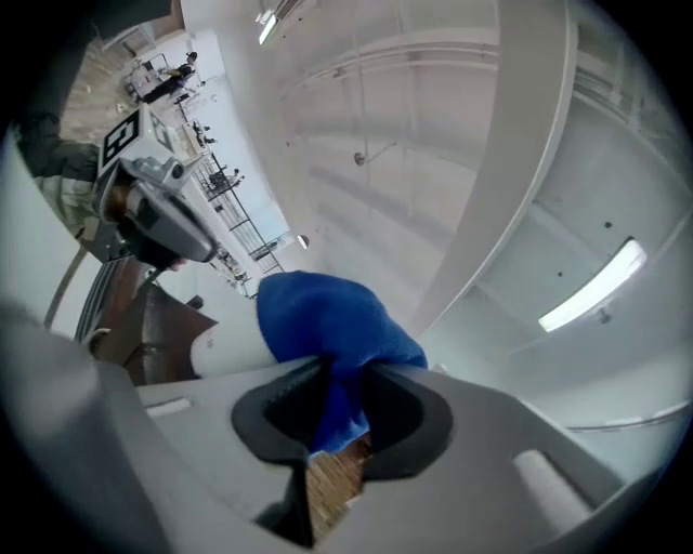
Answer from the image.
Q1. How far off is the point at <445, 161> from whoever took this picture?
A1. About 165 centimeters

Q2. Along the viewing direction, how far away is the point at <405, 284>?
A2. About 382 centimeters

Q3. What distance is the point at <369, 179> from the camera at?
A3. About 283 centimeters

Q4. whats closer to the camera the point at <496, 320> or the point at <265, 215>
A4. The point at <496, 320>

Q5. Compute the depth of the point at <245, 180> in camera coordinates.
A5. About 468 centimeters

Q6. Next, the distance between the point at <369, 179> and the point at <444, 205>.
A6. About 149 centimeters

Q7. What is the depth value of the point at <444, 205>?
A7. About 205 centimeters

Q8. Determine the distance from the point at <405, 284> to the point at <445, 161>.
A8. About 273 centimeters

